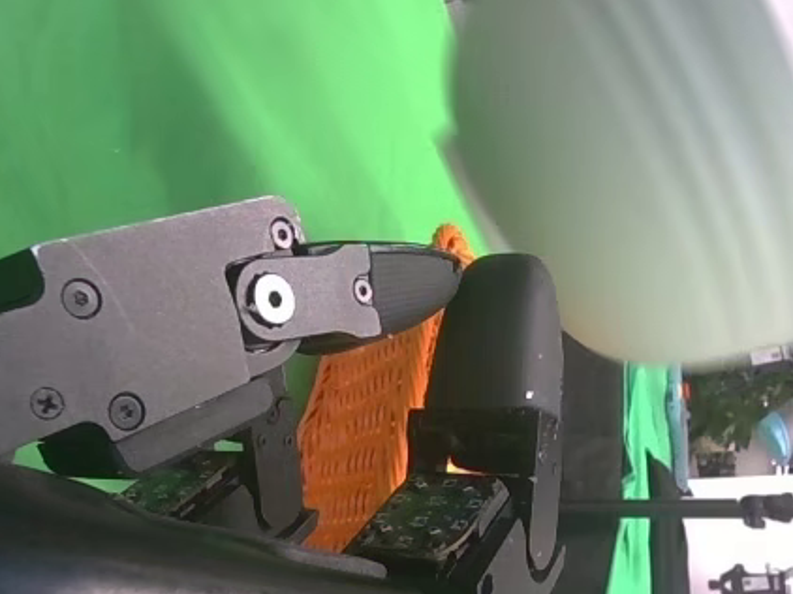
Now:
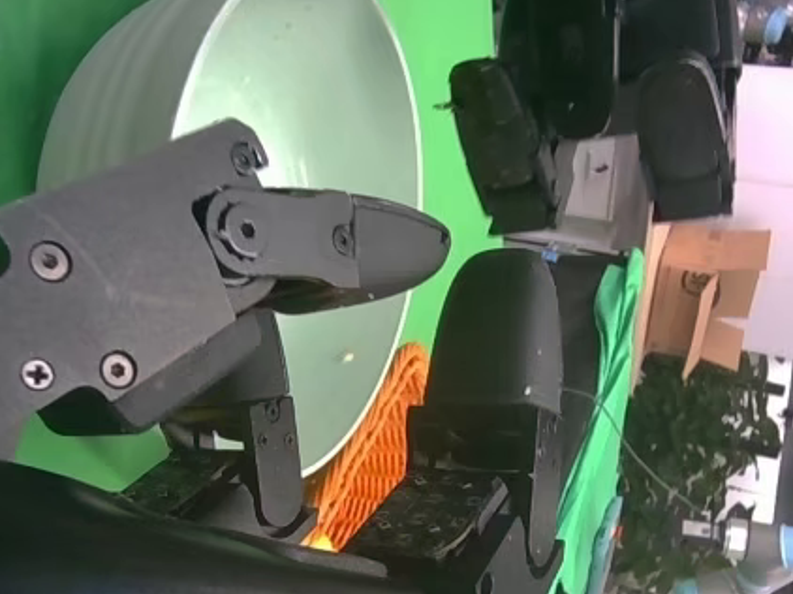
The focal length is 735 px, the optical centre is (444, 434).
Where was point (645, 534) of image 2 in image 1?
[714, 385]
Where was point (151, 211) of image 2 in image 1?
moved
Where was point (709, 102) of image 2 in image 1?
out of view
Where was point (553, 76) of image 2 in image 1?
out of view
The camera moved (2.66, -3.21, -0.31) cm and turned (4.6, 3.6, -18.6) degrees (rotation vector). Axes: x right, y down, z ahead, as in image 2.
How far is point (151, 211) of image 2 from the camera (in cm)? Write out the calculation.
Same point in image 1: it moved, so can't triangulate
Depth by eye ≈ 10.0 cm
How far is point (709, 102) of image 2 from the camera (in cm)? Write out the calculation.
Same point in image 1: out of view, so can't triangulate
Depth by eye ≈ 20.8 cm
